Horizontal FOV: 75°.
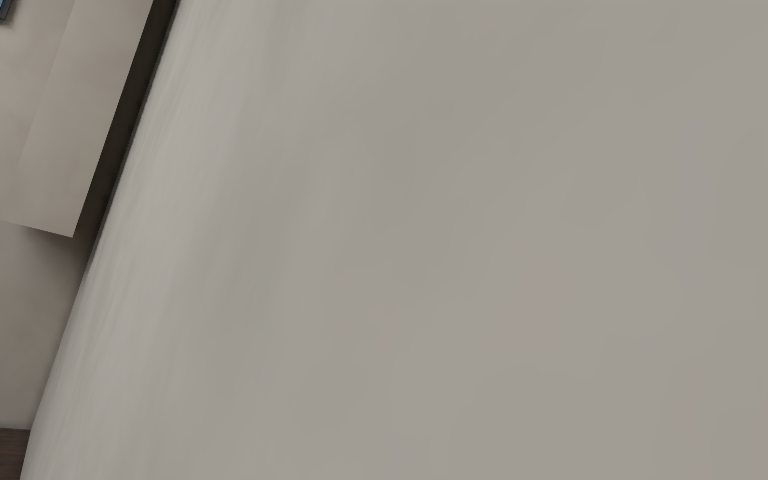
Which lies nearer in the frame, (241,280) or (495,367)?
(495,367)

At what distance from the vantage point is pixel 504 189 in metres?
0.171

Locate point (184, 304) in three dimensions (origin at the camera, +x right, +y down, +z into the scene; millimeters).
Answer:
(-204, 66, 513)

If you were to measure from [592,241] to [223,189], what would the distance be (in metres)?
0.441

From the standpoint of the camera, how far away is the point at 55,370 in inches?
83.93

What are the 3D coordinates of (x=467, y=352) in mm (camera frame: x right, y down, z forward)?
(27, 37, 164)

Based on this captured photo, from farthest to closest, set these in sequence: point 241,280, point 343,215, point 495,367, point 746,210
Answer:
point 241,280
point 343,215
point 495,367
point 746,210

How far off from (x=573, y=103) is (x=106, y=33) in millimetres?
2367

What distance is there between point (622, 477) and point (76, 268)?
2814mm

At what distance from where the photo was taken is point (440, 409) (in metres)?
0.167

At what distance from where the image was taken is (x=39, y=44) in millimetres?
2280

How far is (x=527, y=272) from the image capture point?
15.2 cm

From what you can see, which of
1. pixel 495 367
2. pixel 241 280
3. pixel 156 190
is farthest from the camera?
pixel 156 190

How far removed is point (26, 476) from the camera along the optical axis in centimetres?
175.4

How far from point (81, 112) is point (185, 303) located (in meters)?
1.920

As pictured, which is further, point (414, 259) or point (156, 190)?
point (156, 190)

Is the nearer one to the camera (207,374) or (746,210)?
(746,210)

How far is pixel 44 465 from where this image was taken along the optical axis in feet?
4.272

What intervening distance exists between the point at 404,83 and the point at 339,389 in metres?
0.151

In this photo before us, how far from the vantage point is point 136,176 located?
1.487 m

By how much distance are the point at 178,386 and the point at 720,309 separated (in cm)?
43.7

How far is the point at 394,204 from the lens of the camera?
0.747 feet

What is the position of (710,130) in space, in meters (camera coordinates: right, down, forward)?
(0.077, -0.026, 0.119)
